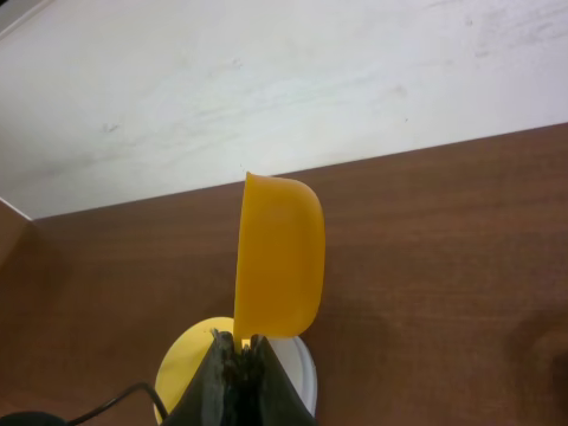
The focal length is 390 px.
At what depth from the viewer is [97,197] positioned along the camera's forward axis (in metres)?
0.802

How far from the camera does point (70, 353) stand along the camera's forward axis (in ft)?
1.888

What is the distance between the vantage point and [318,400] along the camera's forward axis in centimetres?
38.1

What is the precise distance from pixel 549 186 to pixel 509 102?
0.345ft

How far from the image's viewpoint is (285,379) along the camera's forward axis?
0.071m

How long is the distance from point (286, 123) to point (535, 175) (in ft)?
0.977

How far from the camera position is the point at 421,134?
1.683 ft

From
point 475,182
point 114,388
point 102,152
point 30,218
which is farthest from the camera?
point 30,218

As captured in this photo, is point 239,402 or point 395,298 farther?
point 395,298

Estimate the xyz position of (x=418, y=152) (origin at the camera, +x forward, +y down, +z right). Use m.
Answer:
(0.531, -0.081, 0.177)

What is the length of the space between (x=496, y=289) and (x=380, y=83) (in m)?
0.257

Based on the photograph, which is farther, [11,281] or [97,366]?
[11,281]

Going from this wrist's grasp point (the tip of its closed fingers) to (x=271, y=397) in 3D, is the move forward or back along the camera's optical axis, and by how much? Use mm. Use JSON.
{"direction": "back", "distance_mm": 31}

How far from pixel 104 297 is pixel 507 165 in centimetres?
61.5

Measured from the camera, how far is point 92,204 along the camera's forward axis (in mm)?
833

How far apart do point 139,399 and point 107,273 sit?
0.894 ft

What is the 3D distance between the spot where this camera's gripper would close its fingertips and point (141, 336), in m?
0.503

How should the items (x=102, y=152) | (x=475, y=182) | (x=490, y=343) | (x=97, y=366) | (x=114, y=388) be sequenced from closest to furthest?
(x=490, y=343), (x=475, y=182), (x=114, y=388), (x=97, y=366), (x=102, y=152)

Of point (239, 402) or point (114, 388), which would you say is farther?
point (114, 388)

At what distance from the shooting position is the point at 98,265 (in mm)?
696

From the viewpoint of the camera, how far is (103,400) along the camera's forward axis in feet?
1.610

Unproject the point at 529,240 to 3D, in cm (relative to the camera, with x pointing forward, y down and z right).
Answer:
(39.7, 2.7, 23.8)

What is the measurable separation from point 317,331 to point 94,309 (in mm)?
408

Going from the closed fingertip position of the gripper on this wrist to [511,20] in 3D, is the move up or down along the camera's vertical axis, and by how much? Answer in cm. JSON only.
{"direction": "up", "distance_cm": 22.1}

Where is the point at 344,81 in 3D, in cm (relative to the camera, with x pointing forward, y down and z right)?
(47.4, -16.0, 7.3)

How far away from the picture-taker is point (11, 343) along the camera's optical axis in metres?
0.661

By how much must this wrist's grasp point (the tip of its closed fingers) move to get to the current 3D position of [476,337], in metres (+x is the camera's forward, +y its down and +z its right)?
(0.266, 0.077, 0.181)
